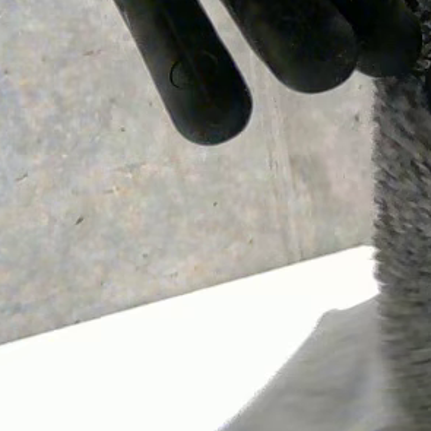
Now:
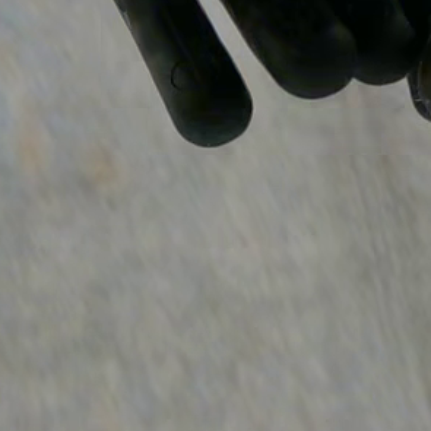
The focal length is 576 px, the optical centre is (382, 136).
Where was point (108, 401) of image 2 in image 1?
out of view
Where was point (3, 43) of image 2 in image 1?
out of view
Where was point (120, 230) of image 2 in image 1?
out of view
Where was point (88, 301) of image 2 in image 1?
out of view
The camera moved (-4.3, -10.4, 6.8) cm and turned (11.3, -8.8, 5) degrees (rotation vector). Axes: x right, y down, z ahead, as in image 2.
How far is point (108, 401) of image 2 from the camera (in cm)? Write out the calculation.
In image 1: out of view, so can't triangulate
Depth ≈ 49.3 cm
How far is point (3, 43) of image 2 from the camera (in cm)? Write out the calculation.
In image 1: out of view, so can't triangulate
Depth ≈ 52.6 cm
